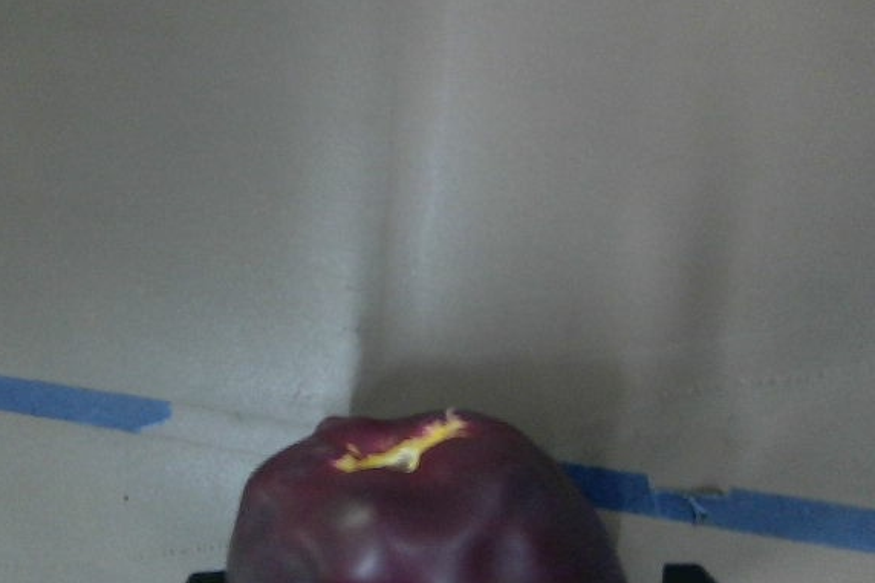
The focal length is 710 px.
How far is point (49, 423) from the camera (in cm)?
18.2
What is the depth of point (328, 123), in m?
0.14
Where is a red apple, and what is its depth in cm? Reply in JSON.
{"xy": [418, 556], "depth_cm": 12.3}
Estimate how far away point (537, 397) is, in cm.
14.9
